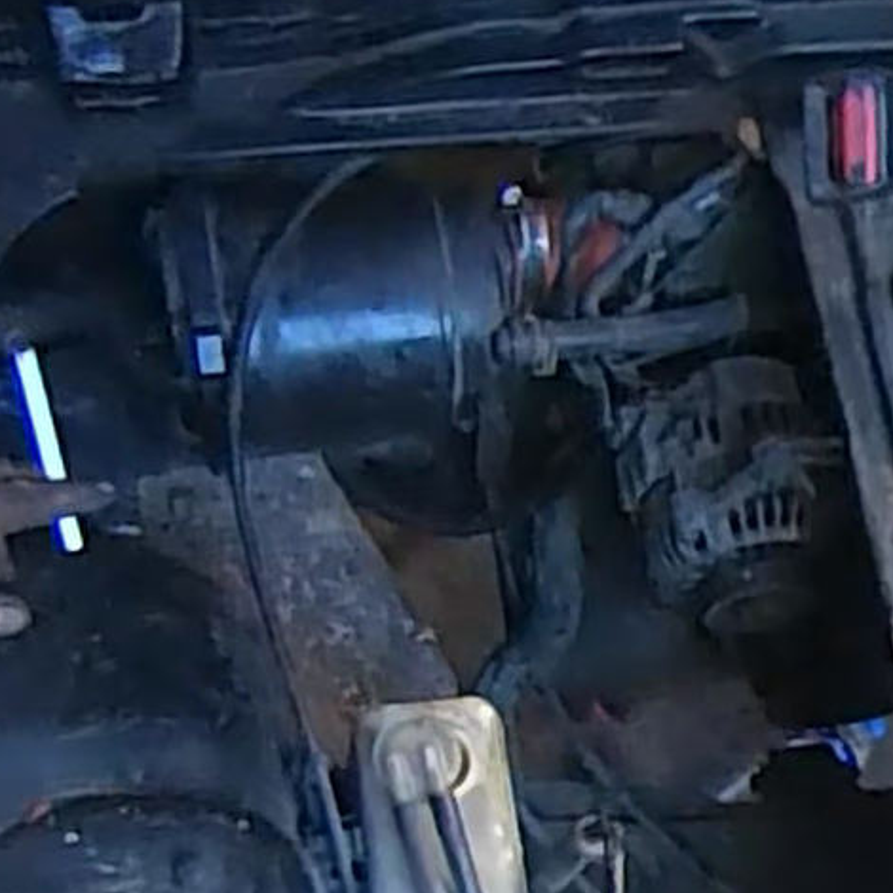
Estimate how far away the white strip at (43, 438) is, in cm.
62.5
